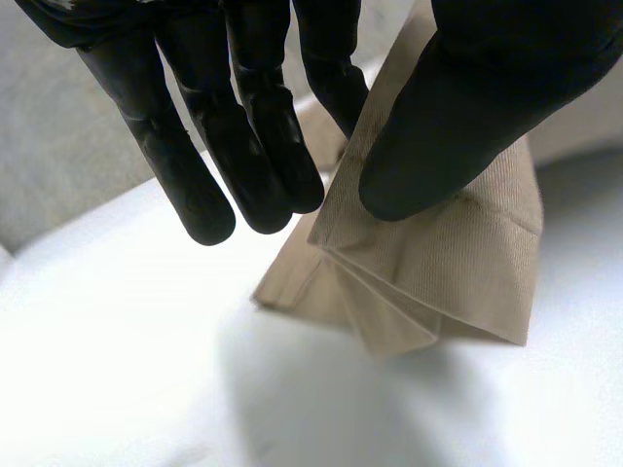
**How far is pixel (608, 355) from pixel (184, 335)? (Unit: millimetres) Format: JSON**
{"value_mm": 264}

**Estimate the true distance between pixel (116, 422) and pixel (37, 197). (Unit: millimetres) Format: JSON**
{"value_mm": 543}

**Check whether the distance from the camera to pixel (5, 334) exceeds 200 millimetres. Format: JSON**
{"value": true}

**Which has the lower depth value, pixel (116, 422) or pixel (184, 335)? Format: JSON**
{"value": "pixel (116, 422)"}

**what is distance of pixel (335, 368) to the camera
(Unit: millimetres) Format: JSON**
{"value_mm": 220}

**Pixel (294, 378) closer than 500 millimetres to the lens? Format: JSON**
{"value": true}

